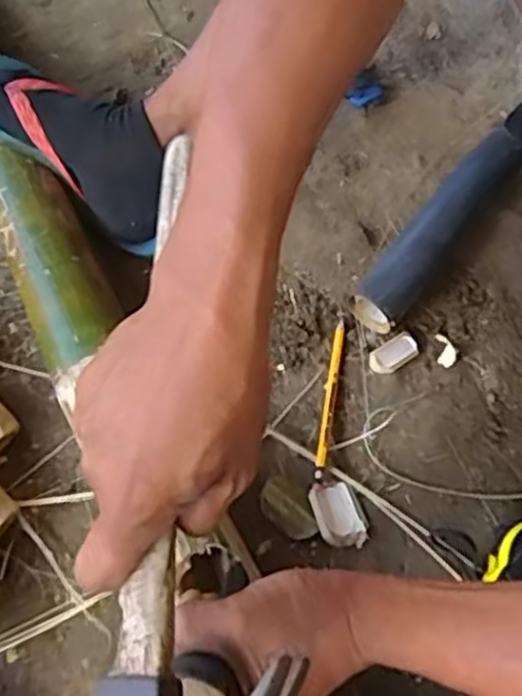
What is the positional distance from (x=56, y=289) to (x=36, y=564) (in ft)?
0.676

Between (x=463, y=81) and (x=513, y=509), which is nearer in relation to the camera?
(x=513, y=509)

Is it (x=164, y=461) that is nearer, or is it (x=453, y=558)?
(x=164, y=461)

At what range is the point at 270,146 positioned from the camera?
29.6 cm

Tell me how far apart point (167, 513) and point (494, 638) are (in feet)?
0.508

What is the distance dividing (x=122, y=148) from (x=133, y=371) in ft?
1.145

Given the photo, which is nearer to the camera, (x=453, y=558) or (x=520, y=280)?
(x=453, y=558)

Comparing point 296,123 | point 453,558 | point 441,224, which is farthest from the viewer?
point 441,224

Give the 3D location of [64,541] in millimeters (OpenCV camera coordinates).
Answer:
(-149, 141, 578)

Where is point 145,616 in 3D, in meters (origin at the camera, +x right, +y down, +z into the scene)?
(-0.046, 0.104, 0.311)

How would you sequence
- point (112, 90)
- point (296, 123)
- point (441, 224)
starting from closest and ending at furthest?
point (296, 123) → point (441, 224) → point (112, 90)

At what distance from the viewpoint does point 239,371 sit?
1.005ft

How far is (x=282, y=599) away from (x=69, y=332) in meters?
0.262

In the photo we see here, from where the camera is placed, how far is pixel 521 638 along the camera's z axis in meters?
0.335

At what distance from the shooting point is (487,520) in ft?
1.874

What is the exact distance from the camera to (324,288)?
64.2cm

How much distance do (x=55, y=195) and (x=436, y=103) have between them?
0.410 meters

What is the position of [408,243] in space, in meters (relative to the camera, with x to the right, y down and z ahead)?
(0.128, -0.093, 0.616)

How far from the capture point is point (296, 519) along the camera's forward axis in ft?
1.888

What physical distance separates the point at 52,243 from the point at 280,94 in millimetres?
349

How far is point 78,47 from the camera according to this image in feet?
2.539

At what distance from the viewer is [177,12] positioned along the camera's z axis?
2.637 feet

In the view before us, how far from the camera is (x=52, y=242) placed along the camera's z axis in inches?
23.28
